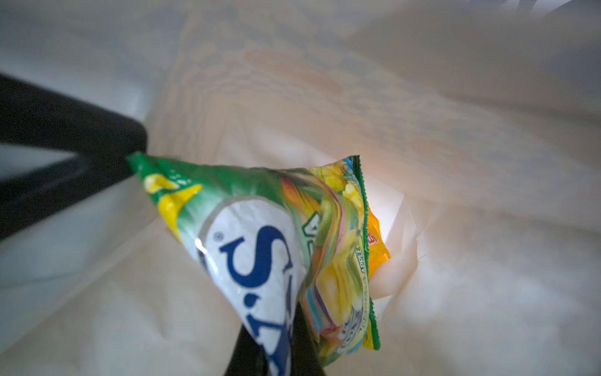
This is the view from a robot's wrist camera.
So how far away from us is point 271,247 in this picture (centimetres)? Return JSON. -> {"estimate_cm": 6.5}
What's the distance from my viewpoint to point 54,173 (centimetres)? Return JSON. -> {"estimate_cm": 5.5}
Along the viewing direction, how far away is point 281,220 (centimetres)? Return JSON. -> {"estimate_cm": 7.1}
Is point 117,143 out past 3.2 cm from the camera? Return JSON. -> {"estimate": true}
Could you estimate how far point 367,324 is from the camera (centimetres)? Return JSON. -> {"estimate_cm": 12.8}
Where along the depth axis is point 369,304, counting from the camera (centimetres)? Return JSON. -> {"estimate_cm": 12.9}
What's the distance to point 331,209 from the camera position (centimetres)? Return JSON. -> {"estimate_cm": 10.2}
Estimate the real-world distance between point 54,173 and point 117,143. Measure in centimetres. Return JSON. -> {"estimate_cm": 1.6}
